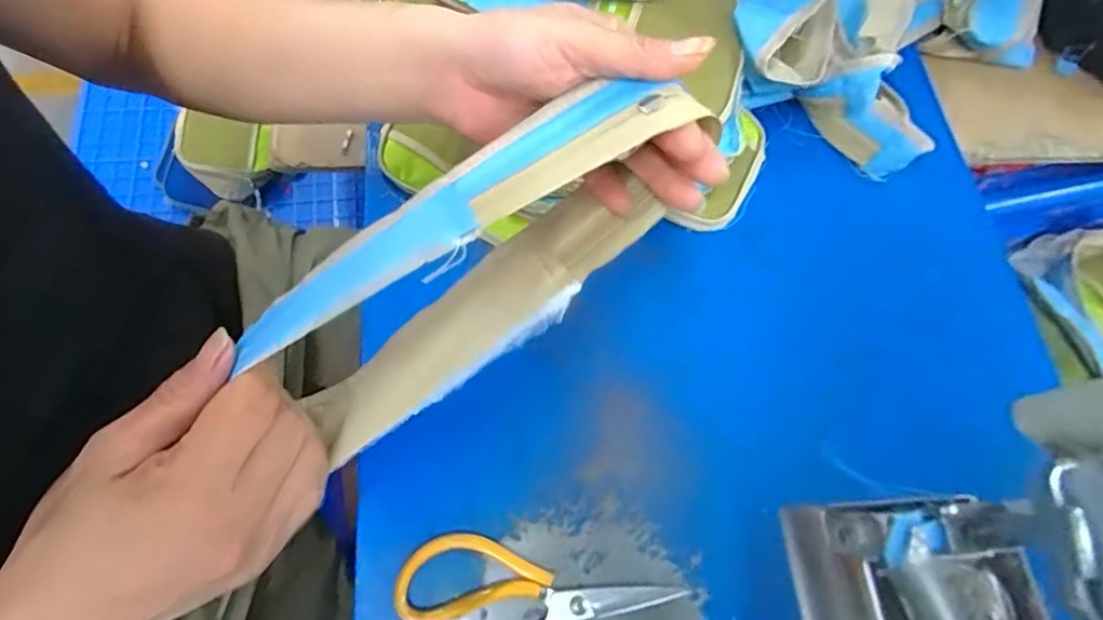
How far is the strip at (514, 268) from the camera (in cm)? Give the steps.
Edges: (303, 405), (709, 113)
Actual span ~ 25.0 cm
Span in pixels = sqrt((709 - 303)**2 + (405 - 113)**2) = 500 px
Focal length ~ 610 px
Depth = focal length * actual span / span in pixels = 610 * 25.0 / 500 = 30.5 cm
